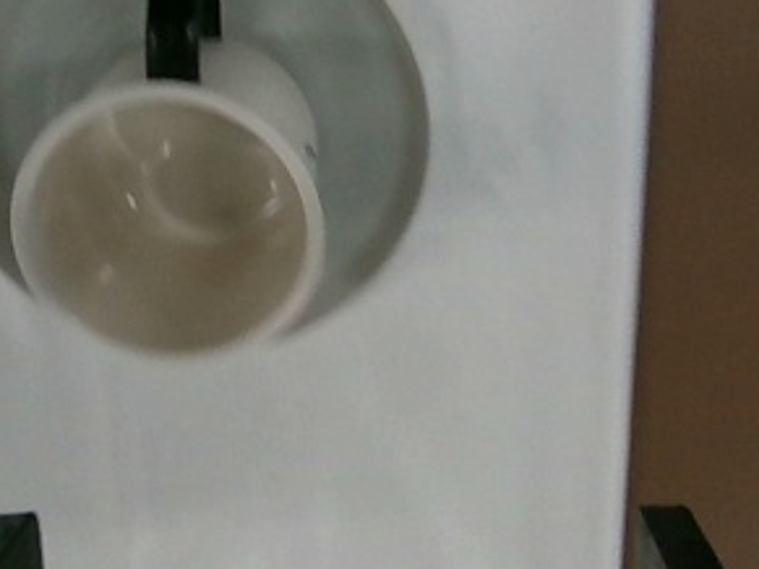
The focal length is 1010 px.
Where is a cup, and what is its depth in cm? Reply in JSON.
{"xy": [168, 220], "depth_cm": 40.5}
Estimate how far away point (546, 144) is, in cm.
40.2
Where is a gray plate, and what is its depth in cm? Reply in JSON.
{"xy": [56, 11], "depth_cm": 36.7}
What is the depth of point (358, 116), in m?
0.391
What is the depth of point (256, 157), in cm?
39.6
